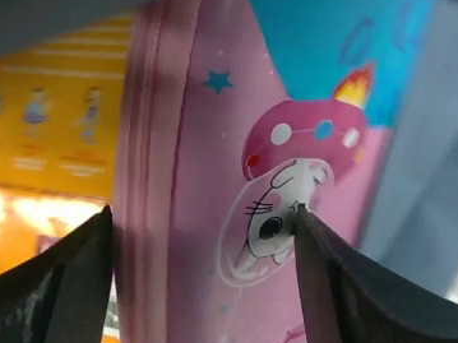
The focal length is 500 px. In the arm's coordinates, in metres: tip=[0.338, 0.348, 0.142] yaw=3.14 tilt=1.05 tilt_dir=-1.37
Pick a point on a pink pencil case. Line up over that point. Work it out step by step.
Pink pencil case: at (197, 296)
Spot straight below the gripper: (204, 224)
Gap right in the picture ≈ 0.004 m
Gap up in the picture ≈ -0.019 m
Picture right, in the arm's axes = (cos(yaw), sin(yaw)) = (cos(3.14), sin(3.14)) = (-1.000, 0.002)
Picture up, in the arm's axes = (-sin(yaw), cos(yaw)) = (-0.002, -1.000)
Move = gap right × picture right + gap up × picture up = 0.004 × (-1.000, 0.002) + (-0.019) × (-0.002, -1.000) = (-0.004, 0.019) m
Target = tip + move = (0.338, 0.348) + (-0.004, 0.019) = (0.334, 0.367) m
Length of the move = √((-0.004)² + 0.019²) = 0.019 m
Lined up before the move (within 0.02 m)? 0.019 < 0.02, so yes
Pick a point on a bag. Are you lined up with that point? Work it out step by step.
Bag: at (452, 143)
Spot straight below the gripper: (204, 224)
Gap right in the picture ≈ 0.079 m
Gap up in the picture ≈ 0.036 m
Picture right, in the arm's axes = (cos(yaw), sin(yaw)) = (cos(3.14), sin(3.14)) = (-1.000, 0.002)
Picture up, in the arm's axes = (-sin(yaw), cos(yaw)) = (-0.002, -1.000)
Move = gap right × picture right + gap up × picture up = 0.079 × (-1.000, 0.002) + 0.036 × (-0.002, -1.000) = (-0.079, -0.036) m
Target = tip + move = (0.338, 0.348) + (-0.079, -0.036) = (0.259, 0.312) m
Length of the move = √((-0.079)² + (-0.036)²) = 0.087 m
Lined up (within 0.02 m)? 0.087 ≥ 0.02, so no
